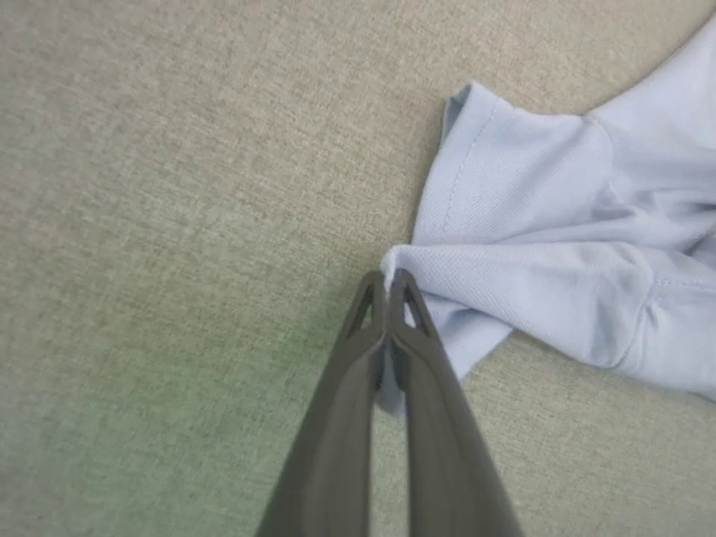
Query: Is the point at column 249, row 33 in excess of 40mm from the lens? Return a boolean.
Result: true
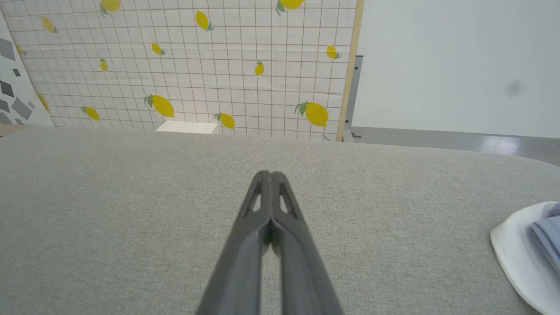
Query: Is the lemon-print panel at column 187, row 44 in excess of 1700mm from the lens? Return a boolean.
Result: false
